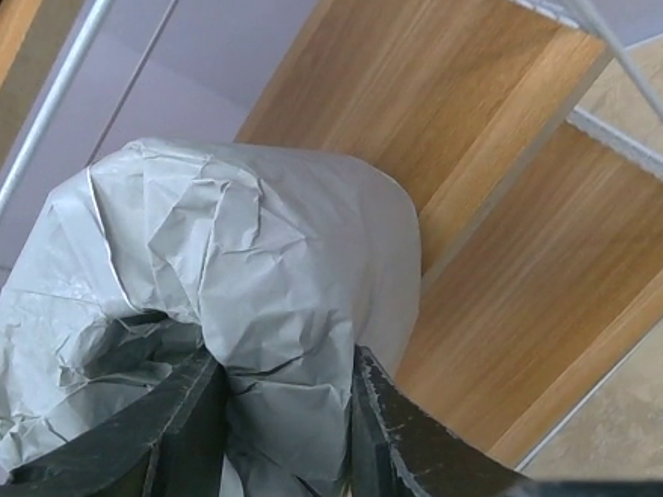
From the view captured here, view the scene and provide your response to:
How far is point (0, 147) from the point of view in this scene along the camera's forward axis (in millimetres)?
150

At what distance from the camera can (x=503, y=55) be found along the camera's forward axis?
239 mm

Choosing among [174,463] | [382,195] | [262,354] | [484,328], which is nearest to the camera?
[174,463]

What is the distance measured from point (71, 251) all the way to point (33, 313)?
1.9 centimetres

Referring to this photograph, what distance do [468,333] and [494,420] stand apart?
0.07 m

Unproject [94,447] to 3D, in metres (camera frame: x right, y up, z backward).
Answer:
(-0.033, -0.028, -0.080)

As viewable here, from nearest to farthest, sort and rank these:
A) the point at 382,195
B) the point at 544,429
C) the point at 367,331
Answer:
the point at 367,331 → the point at 382,195 → the point at 544,429

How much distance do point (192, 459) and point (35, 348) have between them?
2.58 inches

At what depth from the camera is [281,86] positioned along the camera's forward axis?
35.8cm

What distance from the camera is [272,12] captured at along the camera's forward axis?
0.51m

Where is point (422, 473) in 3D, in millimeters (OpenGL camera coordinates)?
(11, -27, -70)

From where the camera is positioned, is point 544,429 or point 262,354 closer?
point 262,354

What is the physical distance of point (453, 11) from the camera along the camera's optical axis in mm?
266

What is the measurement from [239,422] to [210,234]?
41 millimetres

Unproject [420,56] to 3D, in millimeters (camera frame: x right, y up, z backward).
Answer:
(41, 89, -274)

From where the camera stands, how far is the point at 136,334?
134mm

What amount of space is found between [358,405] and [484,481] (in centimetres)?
3.7

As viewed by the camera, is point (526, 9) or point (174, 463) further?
point (526, 9)

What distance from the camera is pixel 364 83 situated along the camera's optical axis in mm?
300

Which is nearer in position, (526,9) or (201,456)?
(201,456)

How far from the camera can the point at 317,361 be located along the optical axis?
0.12m

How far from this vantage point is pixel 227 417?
0.12 m

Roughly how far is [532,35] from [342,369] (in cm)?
17.0
